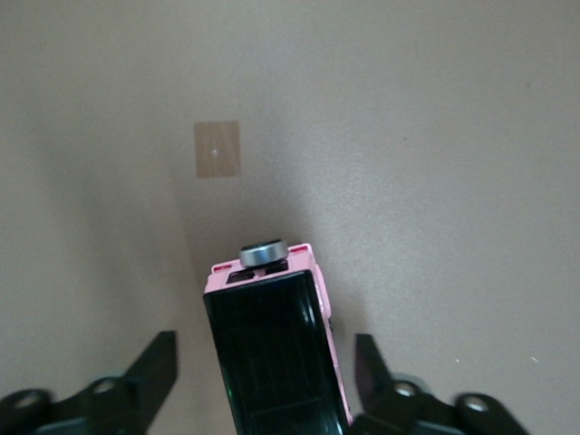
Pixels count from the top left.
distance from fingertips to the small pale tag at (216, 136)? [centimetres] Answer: ~11 centimetres
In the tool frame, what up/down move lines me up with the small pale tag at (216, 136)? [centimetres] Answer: up 10 centimetres
